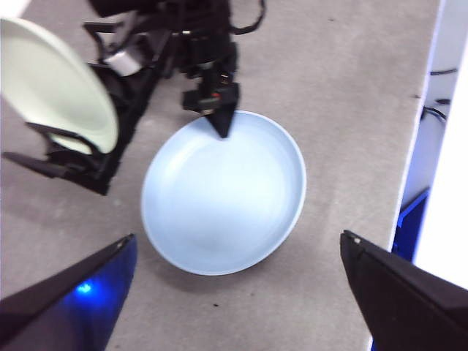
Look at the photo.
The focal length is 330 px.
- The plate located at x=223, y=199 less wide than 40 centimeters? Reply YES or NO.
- YES
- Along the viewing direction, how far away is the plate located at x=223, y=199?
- 40.1 centimeters
